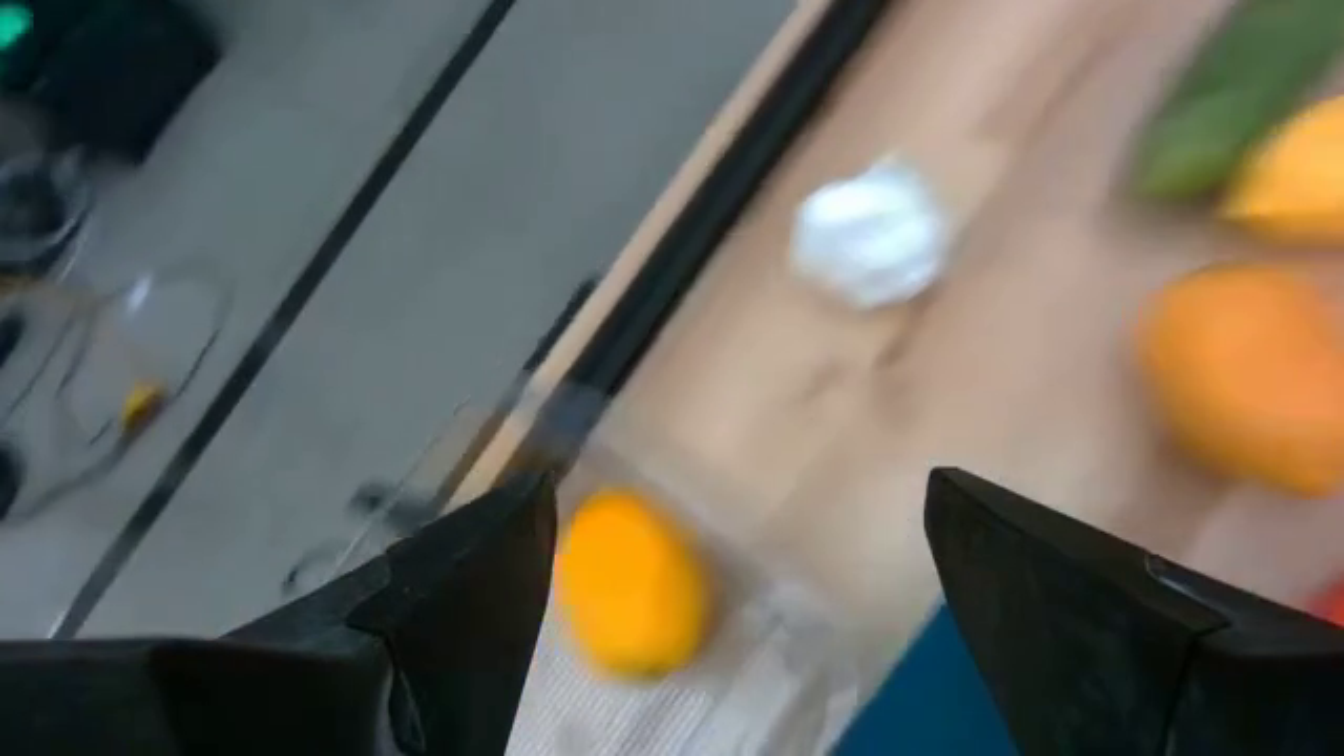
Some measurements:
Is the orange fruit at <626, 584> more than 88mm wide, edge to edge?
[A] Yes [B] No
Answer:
B
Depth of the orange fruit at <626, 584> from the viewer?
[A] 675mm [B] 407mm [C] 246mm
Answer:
C
